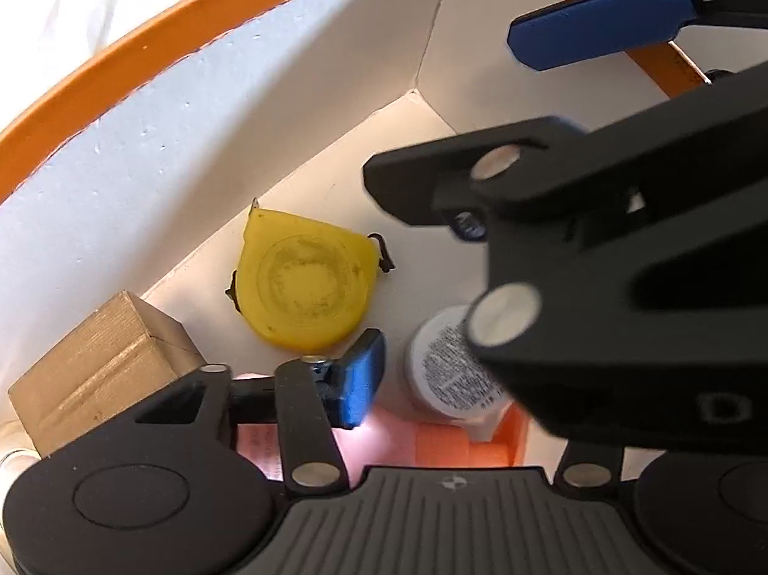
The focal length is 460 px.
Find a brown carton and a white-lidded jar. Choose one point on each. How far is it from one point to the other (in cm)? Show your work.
Brown carton: at (126, 349), depth ≈ 9.6 cm
White-lidded jar: at (445, 380), depth ≈ 14.0 cm
Offset in the image plane ≈ 8.4 cm
Depth offset = 14.0 − 9.6 = 4.4 cm
Straight-line distance = √(offset in the image plane² + depth offset²) = √(8.4² + 4.4²) = 9.5 cm
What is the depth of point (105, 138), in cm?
8.4
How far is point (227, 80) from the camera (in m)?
0.11
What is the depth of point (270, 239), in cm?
15.3
